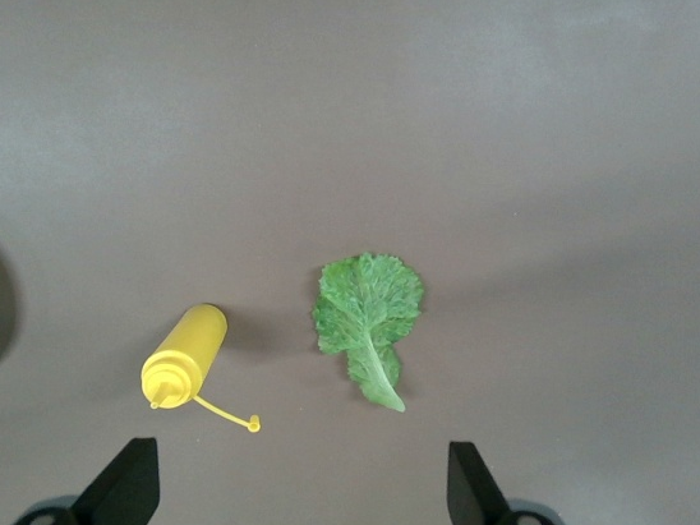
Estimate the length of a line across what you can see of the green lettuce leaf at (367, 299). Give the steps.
Real size ~ 13.9 cm
Edges: (354, 381), (375, 255)
Apparent size = sqrt((375 - 354)**2 + (381 - 255)**2) = 128 px
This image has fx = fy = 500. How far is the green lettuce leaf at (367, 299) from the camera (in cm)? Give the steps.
Distance from the camera = focal length * real size / apparent size = 500 * 13.9 / 128 = 54.3 cm
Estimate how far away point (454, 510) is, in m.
0.140
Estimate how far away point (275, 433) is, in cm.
56.1
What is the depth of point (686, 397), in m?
0.586
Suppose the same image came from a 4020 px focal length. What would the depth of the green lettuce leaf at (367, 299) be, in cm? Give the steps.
Distance from the camera = focal length * real size / apparent size = 4020 * 13.9 / 128 = 436.5 cm
